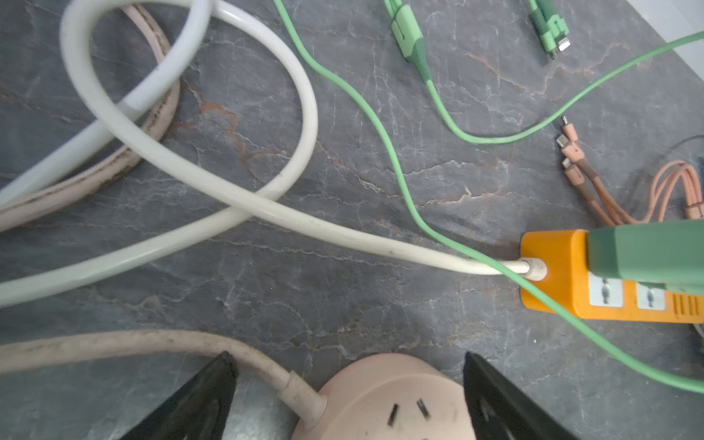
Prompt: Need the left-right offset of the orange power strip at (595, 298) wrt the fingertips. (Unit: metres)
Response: right by 0.148

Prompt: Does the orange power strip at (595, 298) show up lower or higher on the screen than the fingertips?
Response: higher

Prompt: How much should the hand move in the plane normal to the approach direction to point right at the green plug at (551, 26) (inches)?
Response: right by 6.4, up by 5.1

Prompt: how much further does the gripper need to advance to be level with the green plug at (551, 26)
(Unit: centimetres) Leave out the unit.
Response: 17.4

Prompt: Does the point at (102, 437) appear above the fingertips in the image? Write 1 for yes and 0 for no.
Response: 0

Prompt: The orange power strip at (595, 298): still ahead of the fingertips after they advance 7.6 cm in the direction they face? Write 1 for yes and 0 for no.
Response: 0

